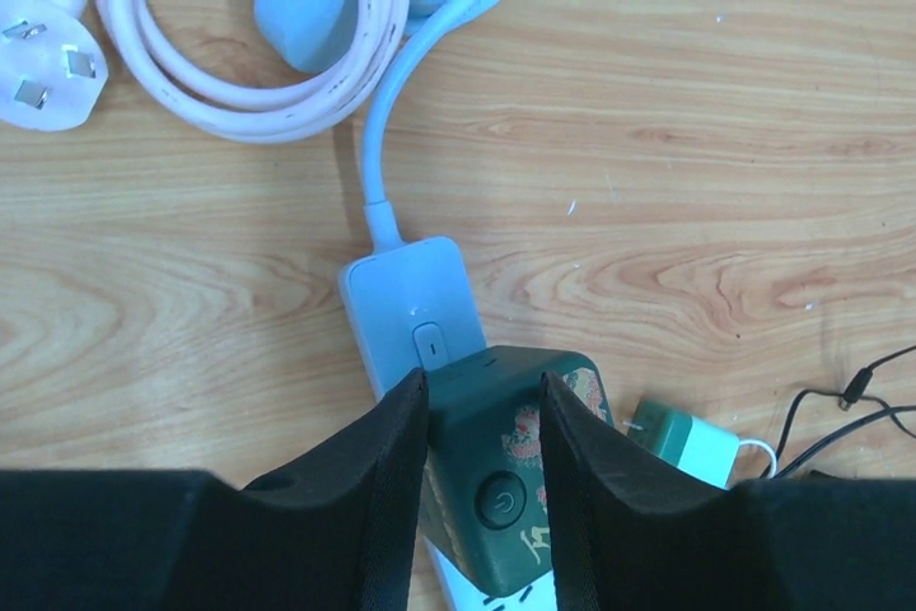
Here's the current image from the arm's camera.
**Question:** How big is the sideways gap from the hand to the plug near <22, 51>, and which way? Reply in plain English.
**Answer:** Seen from the wrist camera, the plug near <22, 51> is offset from the fingertips by 13.0 centimetres left.

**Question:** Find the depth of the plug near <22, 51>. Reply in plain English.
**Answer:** The z-distance from the camera to the plug near <22, 51> is 15.1 centimetres.

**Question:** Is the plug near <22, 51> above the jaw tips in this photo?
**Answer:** Yes.

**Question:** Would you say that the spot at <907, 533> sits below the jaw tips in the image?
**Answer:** Yes.

